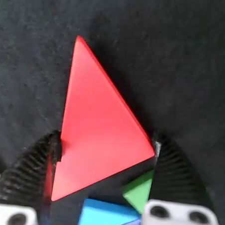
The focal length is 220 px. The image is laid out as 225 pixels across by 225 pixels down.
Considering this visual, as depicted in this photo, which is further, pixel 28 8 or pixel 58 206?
pixel 58 206

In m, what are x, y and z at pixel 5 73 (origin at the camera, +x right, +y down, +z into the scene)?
(-0.054, -0.020, 0.110)

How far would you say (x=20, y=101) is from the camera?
0.382 ft

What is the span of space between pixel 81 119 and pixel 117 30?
1.77 inches

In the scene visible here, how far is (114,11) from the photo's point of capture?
0.323ft

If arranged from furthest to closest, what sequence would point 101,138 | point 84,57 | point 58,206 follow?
point 58,206
point 101,138
point 84,57

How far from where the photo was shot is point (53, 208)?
152 millimetres

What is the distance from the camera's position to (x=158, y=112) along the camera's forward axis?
121 millimetres

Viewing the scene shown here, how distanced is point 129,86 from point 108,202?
0.080 m

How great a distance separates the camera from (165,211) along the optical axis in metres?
0.080

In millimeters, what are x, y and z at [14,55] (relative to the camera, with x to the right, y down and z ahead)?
(-47, -28, 106)

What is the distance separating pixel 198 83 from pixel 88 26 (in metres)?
0.060

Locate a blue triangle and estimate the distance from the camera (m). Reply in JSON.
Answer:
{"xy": [103, 214], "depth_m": 0.140}

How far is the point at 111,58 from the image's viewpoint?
0.108 m

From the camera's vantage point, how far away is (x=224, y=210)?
0.501ft

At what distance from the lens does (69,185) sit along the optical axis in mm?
131

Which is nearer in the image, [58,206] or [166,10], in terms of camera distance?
[166,10]

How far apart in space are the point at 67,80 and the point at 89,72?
1.9 cm

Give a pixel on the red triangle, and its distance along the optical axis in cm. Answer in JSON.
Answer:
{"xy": [96, 140], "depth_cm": 11.6}
